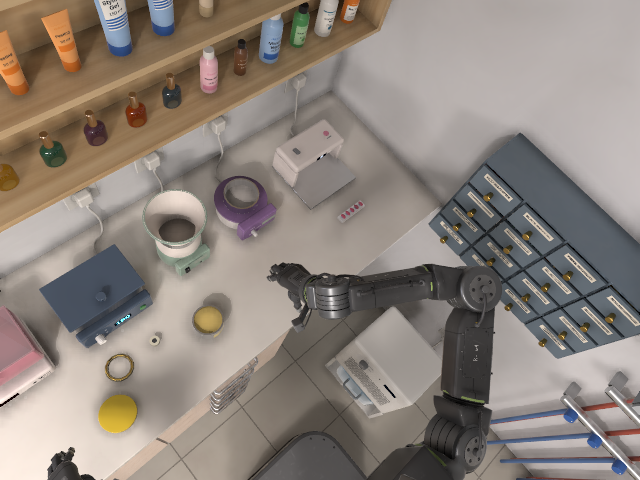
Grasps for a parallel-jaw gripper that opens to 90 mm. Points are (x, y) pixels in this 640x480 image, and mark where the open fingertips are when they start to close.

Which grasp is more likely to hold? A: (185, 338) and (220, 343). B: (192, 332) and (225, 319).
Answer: B

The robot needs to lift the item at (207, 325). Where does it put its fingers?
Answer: [[190, 325], [225, 323]]

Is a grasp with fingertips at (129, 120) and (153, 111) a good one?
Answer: No

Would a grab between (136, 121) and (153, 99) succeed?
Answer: No

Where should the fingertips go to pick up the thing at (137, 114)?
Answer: [[119, 105], [149, 106]]

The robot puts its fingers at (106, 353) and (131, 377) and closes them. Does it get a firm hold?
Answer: No

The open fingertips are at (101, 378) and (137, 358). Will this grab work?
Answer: Yes

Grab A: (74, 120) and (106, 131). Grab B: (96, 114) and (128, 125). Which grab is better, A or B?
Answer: A

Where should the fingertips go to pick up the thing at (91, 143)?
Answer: [[76, 124], [108, 124]]

